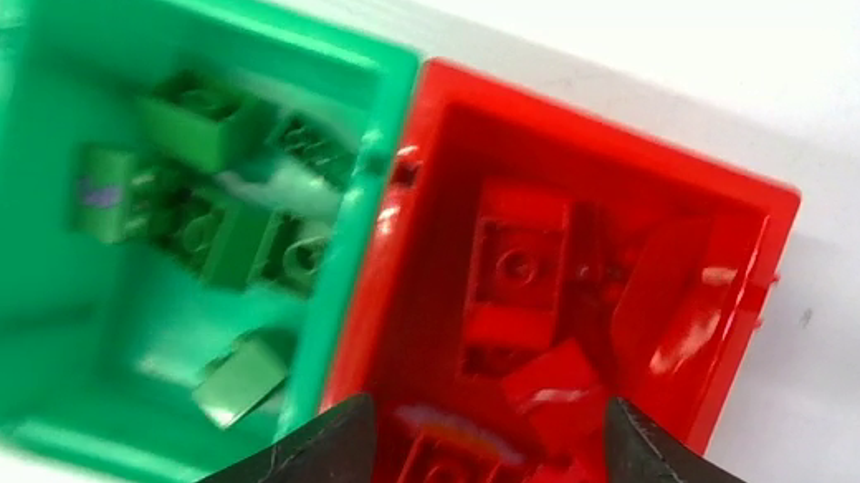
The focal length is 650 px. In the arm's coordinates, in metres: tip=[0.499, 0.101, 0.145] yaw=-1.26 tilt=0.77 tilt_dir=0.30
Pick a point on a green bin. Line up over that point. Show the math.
Green bin: pixel (33, 351)
Going straight down, the gripper lands at: (493, 351)
Offset right in the image: about -0.165 m
Offset up in the image: about 0.002 m
Image right, in the arm's axes = (cos(yaw), sin(yaw)) = (cos(-1.26), sin(-1.26)) = (0.306, -0.952)
Image up, in the arm's axes = (-sin(yaw), cos(yaw)) = (0.952, 0.306)
Move = offset right * image right + offset up * image up = -0.165 * (0.306, -0.952) + 0.002 * (0.952, 0.306) = (-0.049, 0.158) m
New position = tip + move = (0.499, 0.101) + (-0.049, 0.158) = (0.450, 0.259) m
Length of the move = sqrt((-0.049)^2 + 0.158^2) = 0.165 m
Lined up before moving (within 0.02 m)? 0.165 >= 0.02, so no
